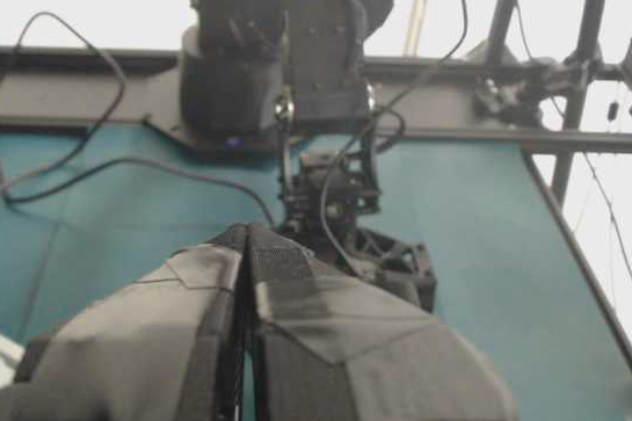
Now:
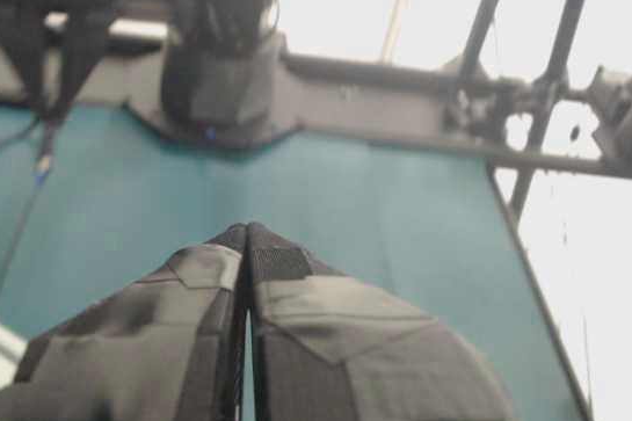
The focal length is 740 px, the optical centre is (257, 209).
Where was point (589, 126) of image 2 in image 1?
[626, 103]
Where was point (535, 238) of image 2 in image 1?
[579, 221]
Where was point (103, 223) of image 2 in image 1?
[131, 241]
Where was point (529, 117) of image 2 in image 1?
[563, 98]
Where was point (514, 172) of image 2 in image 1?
[552, 156]
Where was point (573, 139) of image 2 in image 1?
[611, 118]
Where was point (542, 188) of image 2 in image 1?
[583, 170]
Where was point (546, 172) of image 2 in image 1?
[586, 154]
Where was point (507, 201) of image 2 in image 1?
[548, 185]
